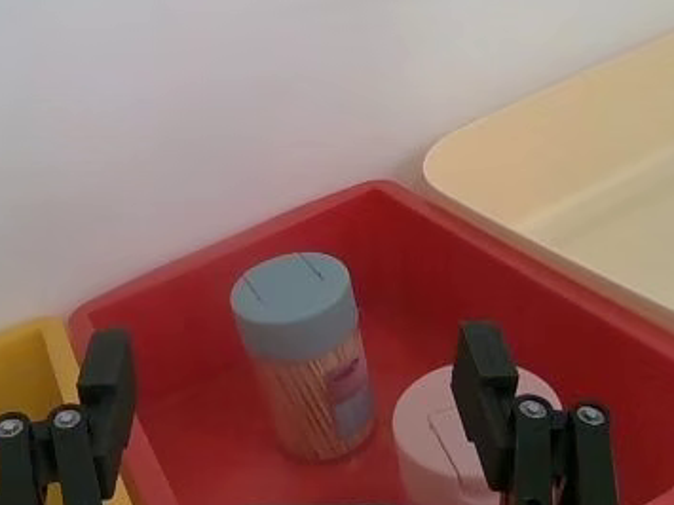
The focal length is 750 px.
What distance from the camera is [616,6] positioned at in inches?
18.10

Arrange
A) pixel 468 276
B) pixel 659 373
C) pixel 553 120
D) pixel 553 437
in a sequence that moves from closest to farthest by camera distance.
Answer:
pixel 553 437 < pixel 659 373 < pixel 468 276 < pixel 553 120

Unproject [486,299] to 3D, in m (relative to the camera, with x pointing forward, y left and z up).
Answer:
(0.315, -0.061, -0.019)

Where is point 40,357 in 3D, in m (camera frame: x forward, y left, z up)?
(0.332, 0.136, -0.048)

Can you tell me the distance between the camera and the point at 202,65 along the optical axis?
345 mm

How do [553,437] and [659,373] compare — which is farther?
[659,373]

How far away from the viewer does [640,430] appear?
25.3cm

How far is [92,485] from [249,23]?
0.265 metres

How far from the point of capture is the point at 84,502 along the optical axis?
125 mm

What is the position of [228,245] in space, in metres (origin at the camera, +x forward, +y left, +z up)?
(0.363, 0.053, 0.003)

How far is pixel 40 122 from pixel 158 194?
6.5 centimetres

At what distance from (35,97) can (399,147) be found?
0.630ft

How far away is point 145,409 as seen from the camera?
35.4 centimetres

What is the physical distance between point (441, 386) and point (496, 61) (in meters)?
0.253

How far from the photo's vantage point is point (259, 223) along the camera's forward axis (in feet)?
1.239

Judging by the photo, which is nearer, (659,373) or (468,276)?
(659,373)

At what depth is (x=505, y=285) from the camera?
300 mm

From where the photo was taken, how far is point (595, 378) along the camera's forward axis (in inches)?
10.50

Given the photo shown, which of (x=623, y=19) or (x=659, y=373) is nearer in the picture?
(x=659, y=373)

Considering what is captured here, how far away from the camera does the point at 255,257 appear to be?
0.364 meters

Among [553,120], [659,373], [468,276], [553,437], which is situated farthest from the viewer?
[553,120]

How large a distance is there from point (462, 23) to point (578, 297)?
7.71 inches

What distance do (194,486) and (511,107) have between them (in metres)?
0.260
